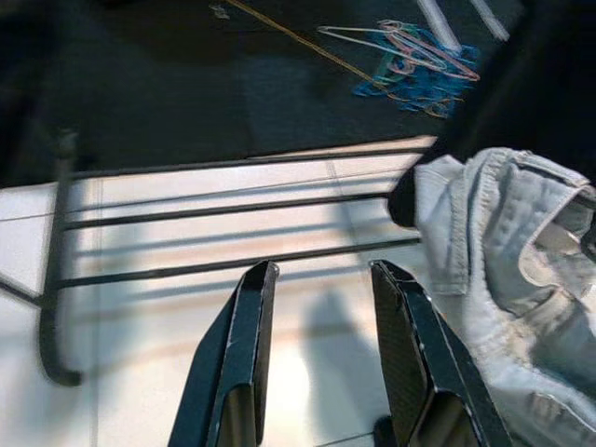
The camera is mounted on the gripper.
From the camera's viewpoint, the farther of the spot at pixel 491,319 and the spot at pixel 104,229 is the spot at pixel 104,229.
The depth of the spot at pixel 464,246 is 30.7 centimeters.
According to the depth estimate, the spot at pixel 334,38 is 117.0 centimeters from the camera.
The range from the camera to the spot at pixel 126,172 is 72.3 centimeters.
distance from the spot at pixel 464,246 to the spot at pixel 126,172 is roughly 63.6 centimeters
